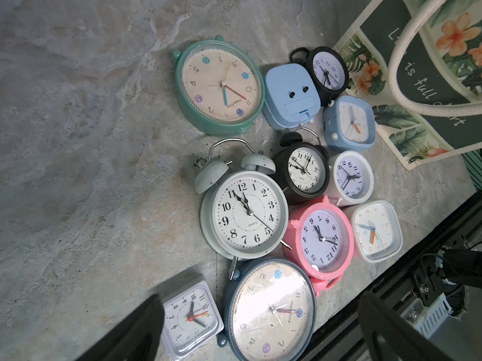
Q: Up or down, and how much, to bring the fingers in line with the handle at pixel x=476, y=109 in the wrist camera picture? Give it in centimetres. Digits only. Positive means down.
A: -4.9
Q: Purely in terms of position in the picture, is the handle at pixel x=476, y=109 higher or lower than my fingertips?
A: higher
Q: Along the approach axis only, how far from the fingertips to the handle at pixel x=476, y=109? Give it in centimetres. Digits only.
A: 22.8
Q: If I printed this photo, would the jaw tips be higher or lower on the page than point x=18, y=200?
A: lower
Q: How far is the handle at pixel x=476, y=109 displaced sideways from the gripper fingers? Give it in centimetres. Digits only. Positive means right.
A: +29.4
